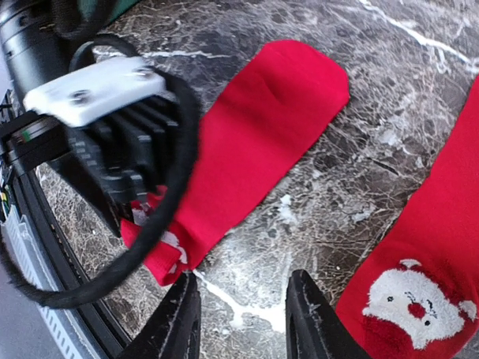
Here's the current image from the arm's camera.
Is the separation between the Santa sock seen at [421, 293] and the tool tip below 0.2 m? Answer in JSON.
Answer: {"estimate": true}
